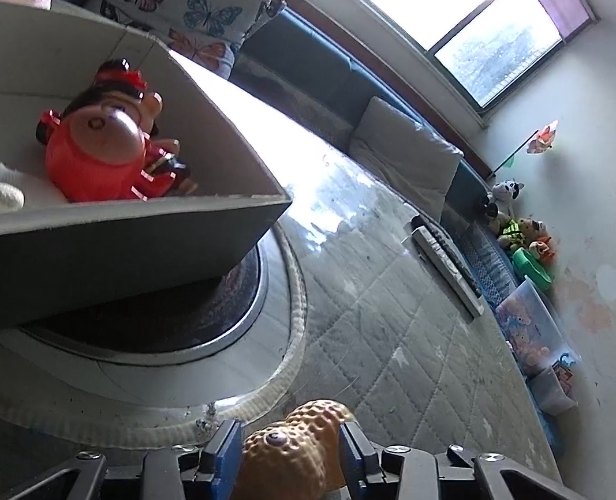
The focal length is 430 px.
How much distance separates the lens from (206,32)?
1.367 m

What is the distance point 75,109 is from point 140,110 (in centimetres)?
3.7

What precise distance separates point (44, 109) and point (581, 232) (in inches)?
95.94

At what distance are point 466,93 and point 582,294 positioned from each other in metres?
1.643

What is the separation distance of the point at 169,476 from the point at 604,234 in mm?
2434

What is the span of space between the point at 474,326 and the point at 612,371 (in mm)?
1648

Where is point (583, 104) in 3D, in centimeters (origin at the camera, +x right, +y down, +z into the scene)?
(177.4, -103.6, 226.8)

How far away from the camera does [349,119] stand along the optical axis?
6.477 ft

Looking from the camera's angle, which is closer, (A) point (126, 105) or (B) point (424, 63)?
(A) point (126, 105)

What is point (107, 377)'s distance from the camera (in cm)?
16.7

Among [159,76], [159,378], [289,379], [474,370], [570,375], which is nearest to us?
[159,378]

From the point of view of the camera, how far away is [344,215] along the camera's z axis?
0.481 meters

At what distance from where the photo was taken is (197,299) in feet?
0.796

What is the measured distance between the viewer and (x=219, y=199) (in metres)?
0.191

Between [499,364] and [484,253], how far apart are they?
70.04 inches

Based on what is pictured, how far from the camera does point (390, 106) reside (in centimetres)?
193.1

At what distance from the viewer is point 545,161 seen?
2.361 m

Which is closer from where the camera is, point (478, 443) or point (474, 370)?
point (478, 443)

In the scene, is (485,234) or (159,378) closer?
(159,378)

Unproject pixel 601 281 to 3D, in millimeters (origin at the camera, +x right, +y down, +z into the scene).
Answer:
(1501, 92, 1828)

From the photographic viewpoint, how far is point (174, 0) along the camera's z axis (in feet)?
4.204

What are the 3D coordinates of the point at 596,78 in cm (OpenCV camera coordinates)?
(190.4, -124.7, 224.1)

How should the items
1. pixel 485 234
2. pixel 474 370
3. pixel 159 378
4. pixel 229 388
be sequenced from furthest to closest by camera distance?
pixel 485 234 → pixel 474 370 → pixel 229 388 → pixel 159 378
